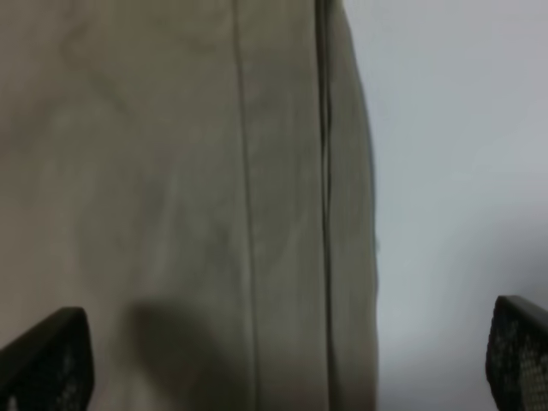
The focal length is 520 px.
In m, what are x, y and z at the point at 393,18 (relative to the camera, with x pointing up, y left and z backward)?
(0.054, -0.034, -0.151)

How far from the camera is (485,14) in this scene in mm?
152

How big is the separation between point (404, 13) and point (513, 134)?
49mm

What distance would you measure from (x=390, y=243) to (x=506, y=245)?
0.036 m

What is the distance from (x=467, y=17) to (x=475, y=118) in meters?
0.029

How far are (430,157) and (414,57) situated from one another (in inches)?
1.16

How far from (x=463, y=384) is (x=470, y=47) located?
4.08 inches

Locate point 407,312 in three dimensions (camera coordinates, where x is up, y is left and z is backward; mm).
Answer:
(-34, -41, -166)

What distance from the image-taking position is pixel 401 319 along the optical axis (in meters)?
0.166

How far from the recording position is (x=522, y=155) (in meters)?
0.159

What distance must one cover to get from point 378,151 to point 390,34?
0.110ft

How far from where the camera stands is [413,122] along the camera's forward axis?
15.6 cm

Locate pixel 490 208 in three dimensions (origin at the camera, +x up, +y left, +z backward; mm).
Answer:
(-1, -66, -161)

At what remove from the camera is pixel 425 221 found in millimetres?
161

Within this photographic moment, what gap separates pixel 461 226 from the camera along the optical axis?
6.36 inches

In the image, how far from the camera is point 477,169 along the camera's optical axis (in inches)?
6.26

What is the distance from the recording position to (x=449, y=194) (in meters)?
0.160

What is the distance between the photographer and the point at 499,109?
157 millimetres
